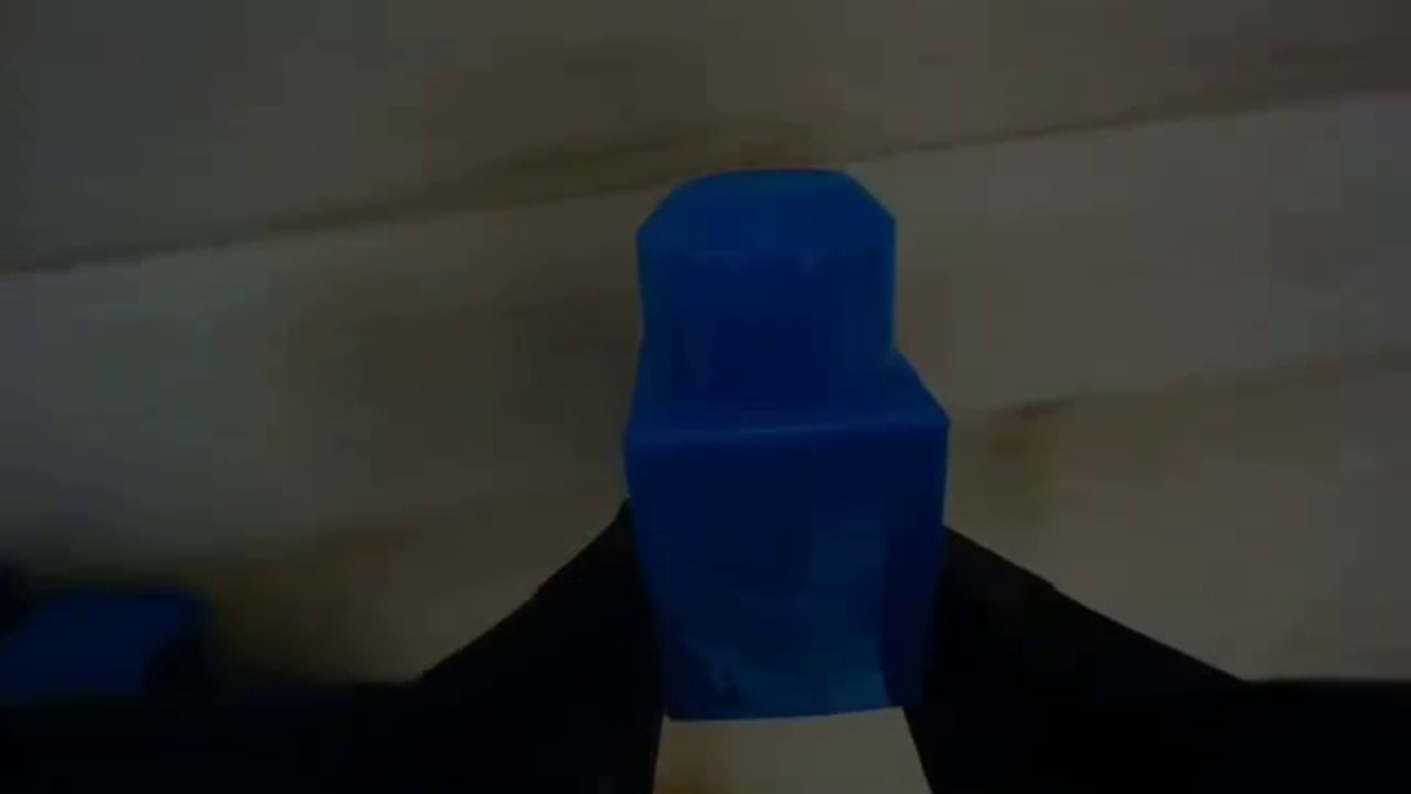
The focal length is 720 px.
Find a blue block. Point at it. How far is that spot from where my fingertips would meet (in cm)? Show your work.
Where the fingertips would meet: at (776, 528), depth ≈ 11.0 cm
Blue block: at (785, 428), depth ≈ 6.6 cm
Ahead = object depth − fingertip depth = 6.6 − 11.0 = -4.4 cm
Right of the fingertips ≈ -0.3 cm
Down from the fingertips ≈ -1.7 cm
Distance = √(ahead² + right² + down²) = √((-4.4)² + (-0.3)² + (-1.7)²) = 4.7 cm
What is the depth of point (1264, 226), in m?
0.129
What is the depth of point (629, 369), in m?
0.120
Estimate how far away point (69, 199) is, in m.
0.098
